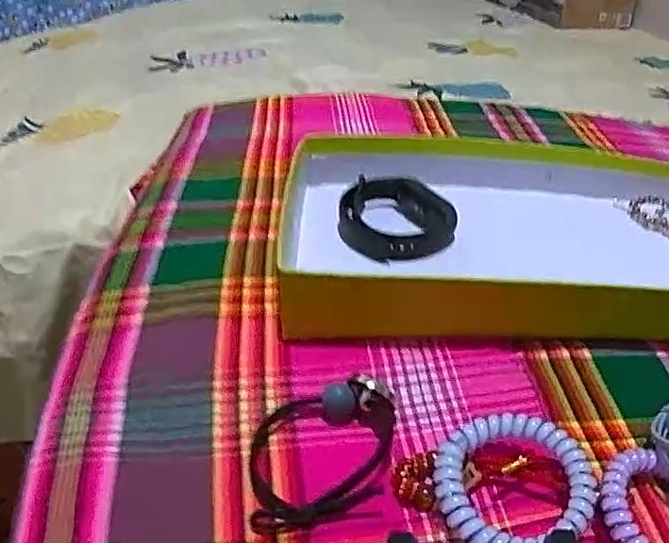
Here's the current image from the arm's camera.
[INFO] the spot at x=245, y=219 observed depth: 33 centimetres
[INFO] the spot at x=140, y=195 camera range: 37 centimetres
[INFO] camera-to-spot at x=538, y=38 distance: 121 centimetres
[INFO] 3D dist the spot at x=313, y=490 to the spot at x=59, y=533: 9 centimetres
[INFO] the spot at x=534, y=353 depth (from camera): 24 centimetres
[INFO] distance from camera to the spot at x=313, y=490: 18 centimetres
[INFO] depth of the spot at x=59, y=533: 17 centimetres
